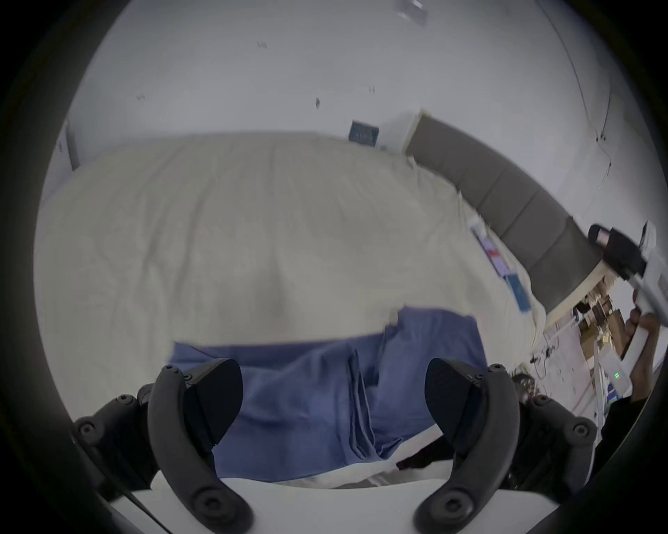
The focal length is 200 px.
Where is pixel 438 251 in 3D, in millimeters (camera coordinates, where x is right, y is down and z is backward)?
(251, -39, -433)

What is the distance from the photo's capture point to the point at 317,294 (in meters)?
0.276

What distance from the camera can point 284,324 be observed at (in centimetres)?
23.5

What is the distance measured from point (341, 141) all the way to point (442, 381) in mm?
1050

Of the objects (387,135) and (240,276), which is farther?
(387,135)

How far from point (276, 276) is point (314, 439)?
0.215 m

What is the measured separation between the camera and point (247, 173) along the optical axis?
43.1 centimetres

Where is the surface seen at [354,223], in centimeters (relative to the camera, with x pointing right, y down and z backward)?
(4.1, -9.3, -40.4)

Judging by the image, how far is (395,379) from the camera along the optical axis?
8.35 inches

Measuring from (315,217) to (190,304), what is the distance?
10.57 inches

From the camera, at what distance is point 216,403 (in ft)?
0.203

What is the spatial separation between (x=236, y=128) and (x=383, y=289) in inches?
40.89

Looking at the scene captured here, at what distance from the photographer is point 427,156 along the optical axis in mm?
856

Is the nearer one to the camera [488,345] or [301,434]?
[301,434]

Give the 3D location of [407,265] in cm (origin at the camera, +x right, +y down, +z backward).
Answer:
(14.4, -0.5, -37.1)

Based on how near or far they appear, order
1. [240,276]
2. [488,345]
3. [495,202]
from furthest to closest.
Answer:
[495,202], [488,345], [240,276]

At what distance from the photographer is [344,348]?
0.743ft

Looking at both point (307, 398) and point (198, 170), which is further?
point (198, 170)

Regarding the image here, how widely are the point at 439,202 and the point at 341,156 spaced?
1.322 feet

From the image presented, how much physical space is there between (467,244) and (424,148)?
0.682m

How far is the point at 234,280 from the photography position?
9.86 inches

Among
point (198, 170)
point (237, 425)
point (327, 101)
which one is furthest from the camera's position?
point (327, 101)

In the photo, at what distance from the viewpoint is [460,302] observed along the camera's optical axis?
13.64 inches
